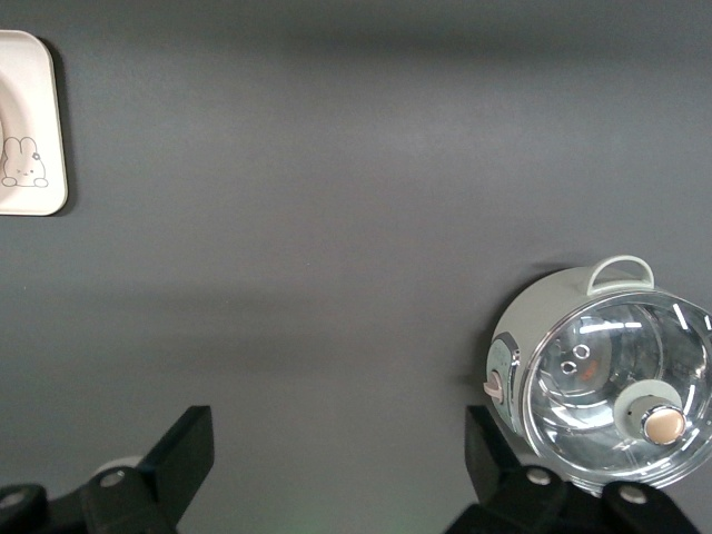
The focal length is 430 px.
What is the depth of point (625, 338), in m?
0.538
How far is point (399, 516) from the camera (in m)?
0.658
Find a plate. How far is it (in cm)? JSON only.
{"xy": [33, 177], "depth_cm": 55.4}
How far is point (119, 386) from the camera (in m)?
0.617
